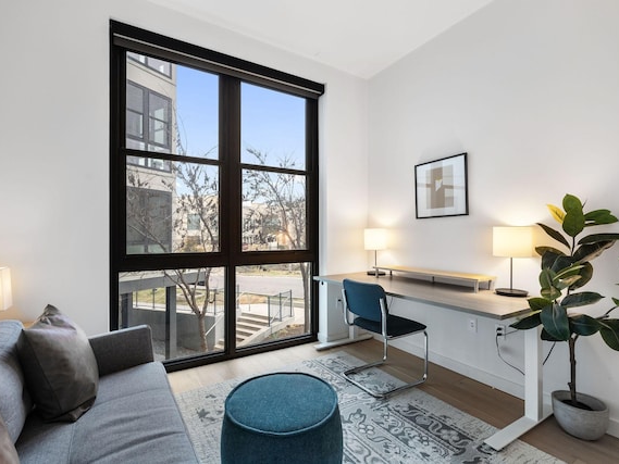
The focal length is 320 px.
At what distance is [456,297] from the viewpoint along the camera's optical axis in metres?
2.28

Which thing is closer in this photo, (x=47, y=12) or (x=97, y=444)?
(x=97, y=444)

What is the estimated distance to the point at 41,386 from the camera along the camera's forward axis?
1.29 metres

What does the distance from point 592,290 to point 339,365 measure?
1910mm

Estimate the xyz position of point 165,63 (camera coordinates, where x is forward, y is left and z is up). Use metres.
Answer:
(2.70, 1.24, 1.46)

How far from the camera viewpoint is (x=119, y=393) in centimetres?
151

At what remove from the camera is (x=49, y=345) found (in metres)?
1.33

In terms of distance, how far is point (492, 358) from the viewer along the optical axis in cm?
251

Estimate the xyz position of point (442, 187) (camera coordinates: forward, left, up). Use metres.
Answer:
(2.89, -1.20, 0.40)

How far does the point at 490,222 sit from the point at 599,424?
140 cm

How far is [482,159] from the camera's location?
8.58ft

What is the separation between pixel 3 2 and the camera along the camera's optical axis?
6.69ft

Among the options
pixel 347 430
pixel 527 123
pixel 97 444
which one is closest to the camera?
pixel 97 444

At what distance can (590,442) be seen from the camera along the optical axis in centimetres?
184

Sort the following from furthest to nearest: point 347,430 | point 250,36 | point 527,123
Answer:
1. point 250,36
2. point 527,123
3. point 347,430

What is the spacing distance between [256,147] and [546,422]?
3.11 metres

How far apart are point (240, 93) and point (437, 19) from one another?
6.14 ft

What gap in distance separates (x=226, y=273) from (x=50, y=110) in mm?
1802

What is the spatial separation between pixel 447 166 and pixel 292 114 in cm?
169

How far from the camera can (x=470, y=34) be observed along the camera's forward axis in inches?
106

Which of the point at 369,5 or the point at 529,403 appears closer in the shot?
the point at 529,403

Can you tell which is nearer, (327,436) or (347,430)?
(327,436)

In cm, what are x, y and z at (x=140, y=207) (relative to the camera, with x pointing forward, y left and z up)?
(258, 140, 21)
